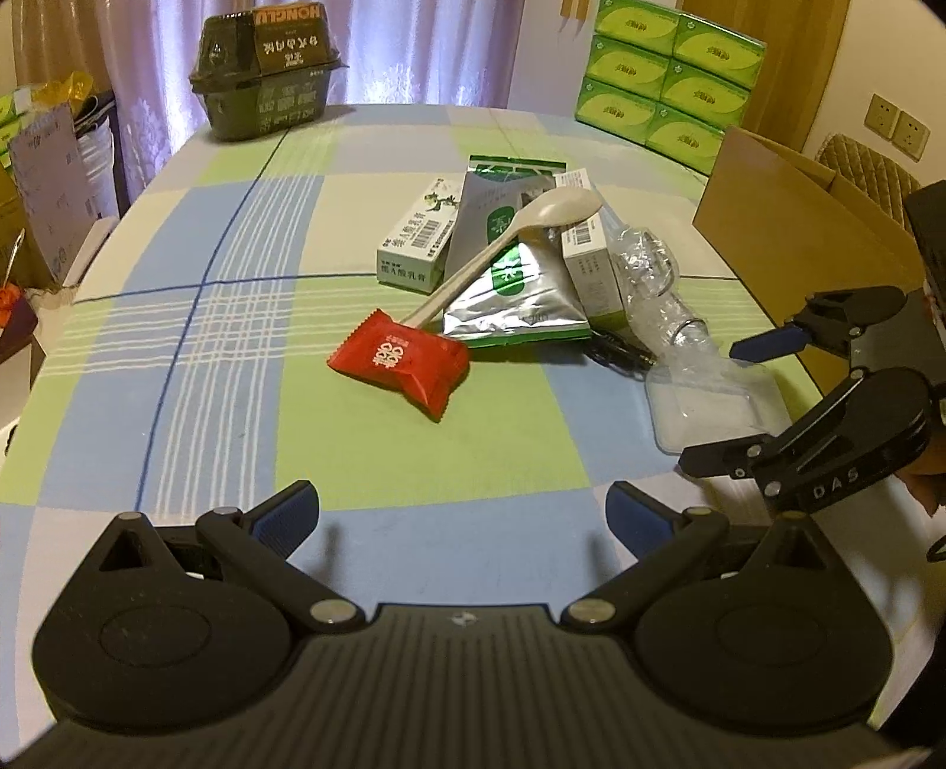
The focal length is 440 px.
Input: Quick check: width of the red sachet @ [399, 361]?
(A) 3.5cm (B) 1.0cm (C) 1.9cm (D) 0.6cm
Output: (A)
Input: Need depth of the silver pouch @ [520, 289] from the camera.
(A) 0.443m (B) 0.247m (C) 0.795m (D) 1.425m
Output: (B)
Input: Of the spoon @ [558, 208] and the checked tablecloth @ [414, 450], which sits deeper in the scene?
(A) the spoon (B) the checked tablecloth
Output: (A)
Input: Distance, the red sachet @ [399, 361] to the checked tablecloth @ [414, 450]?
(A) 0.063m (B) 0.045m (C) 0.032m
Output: (B)
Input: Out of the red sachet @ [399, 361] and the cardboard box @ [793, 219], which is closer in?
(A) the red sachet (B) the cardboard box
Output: (A)
